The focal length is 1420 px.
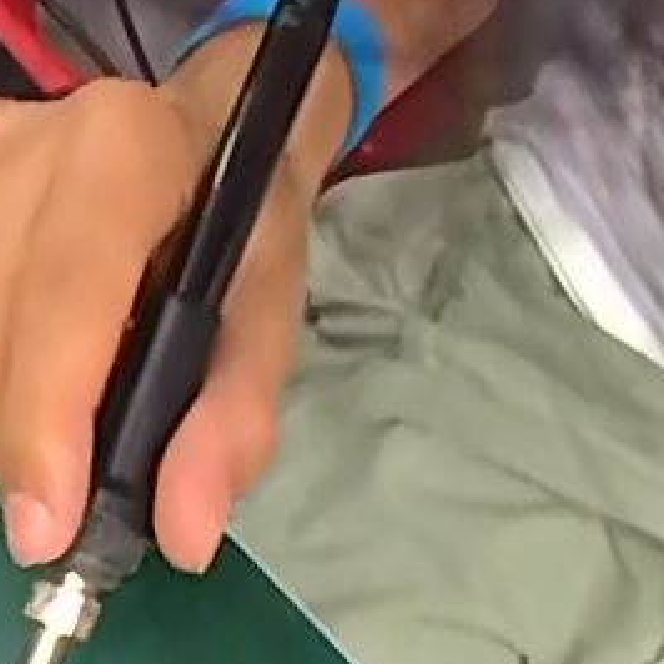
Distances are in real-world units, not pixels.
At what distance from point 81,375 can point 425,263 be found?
0.304 meters

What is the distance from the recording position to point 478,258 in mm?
534

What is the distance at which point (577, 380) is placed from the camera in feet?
1.647

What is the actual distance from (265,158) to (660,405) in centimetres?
24.9

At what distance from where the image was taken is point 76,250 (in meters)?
0.258

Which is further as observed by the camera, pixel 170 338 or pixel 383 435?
pixel 383 435

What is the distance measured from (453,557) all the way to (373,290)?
107 millimetres

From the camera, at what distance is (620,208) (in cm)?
50.8

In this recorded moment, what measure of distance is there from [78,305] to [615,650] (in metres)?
0.303

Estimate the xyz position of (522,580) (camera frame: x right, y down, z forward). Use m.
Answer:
(0.064, 0.085, 0.493)

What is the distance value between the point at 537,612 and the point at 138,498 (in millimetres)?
266

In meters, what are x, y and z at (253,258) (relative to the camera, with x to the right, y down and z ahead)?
(-0.015, -0.014, 0.276)

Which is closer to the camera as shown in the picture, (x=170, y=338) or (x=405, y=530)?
(x=170, y=338)

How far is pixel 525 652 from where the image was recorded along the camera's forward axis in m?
0.489

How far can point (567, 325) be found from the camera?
511 mm

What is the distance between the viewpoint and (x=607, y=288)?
0.501 metres

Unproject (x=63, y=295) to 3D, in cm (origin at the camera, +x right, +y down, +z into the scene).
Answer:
(-4.8, -0.7, 25.4)

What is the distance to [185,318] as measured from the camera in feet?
0.878

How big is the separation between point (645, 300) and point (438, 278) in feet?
0.255

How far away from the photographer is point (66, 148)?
267 mm

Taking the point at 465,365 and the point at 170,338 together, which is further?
the point at 465,365
